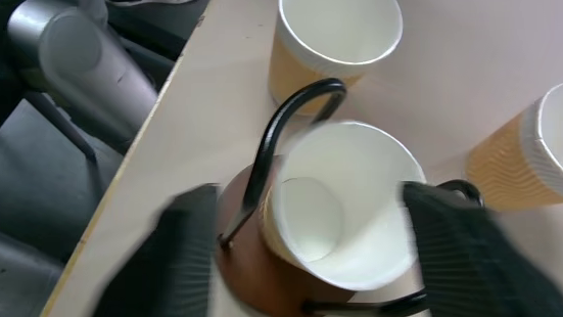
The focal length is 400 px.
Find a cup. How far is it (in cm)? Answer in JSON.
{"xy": [540, 161], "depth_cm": 23.3}
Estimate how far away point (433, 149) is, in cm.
31.0
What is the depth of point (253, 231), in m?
0.25
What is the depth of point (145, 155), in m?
0.26
